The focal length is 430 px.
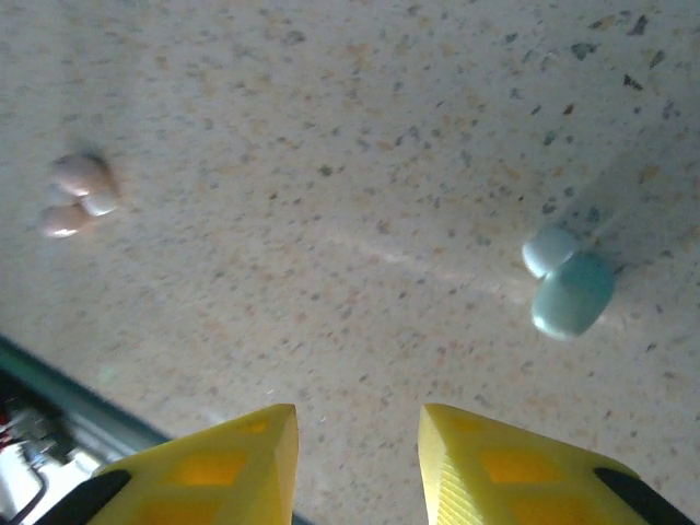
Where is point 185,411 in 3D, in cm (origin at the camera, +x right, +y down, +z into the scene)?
(-9.2, 8.0, 23.5)

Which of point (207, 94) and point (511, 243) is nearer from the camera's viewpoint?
point (511, 243)

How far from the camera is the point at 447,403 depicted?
0.473 feet

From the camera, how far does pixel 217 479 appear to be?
2.79 inches

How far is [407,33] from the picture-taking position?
0.102m

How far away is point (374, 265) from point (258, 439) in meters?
0.072

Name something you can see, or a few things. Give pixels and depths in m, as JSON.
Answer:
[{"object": "pink earbuds", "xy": [77, 195], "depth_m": 0.177}]

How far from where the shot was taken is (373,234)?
0.426 feet

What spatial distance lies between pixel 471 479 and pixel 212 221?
0.131m

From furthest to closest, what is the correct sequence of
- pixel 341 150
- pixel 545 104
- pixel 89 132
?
1. pixel 89 132
2. pixel 341 150
3. pixel 545 104

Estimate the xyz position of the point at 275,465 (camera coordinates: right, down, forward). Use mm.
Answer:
(-13, 33, 70)

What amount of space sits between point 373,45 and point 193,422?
21.4 cm

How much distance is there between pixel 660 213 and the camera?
0.093 metres

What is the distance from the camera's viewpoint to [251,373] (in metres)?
0.191

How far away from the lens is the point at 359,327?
0.148 metres

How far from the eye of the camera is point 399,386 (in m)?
0.151

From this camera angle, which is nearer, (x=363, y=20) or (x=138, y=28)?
(x=363, y=20)

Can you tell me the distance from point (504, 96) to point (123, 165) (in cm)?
14.7
